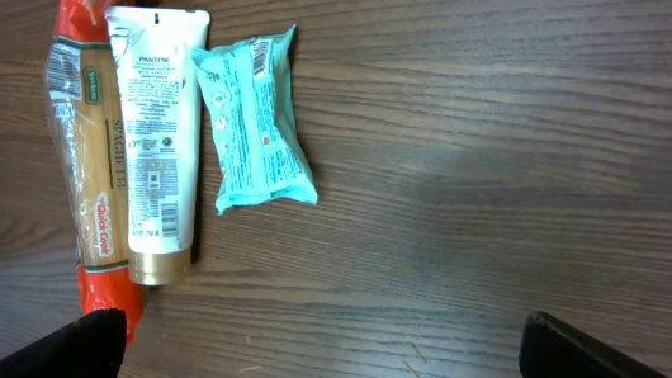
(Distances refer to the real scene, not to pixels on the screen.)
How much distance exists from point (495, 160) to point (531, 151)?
22mm

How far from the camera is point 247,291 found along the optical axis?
33.9 centimetres

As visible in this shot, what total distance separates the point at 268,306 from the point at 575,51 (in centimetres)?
28.0

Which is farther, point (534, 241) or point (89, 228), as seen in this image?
point (89, 228)

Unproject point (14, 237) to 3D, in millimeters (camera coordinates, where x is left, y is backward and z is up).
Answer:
(345, -425, -53)

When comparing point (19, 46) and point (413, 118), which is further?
point (19, 46)

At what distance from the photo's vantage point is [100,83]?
1.015 ft

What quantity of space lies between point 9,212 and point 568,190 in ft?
1.71

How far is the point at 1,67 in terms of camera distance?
40.1cm

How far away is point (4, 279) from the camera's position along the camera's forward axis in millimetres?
438

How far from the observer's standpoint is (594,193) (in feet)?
0.83

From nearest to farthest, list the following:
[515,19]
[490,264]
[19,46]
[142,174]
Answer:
[515,19]
[490,264]
[142,174]
[19,46]

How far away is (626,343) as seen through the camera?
0.26 metres

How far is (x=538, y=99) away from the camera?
257 mm

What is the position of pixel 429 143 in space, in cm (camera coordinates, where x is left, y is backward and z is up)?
(-6.3, -28.0, 3.0)

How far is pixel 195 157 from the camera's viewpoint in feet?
1.07

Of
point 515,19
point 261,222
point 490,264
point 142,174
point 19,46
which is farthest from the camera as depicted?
point 19,46

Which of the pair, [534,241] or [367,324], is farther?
[367,324]

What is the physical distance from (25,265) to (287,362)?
0.31 meters

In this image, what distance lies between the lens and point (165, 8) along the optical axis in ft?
1.09

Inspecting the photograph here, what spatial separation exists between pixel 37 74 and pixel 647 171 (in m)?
0.51

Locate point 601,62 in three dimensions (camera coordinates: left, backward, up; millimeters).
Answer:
(-156, -244, 74)

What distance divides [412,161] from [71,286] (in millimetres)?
362
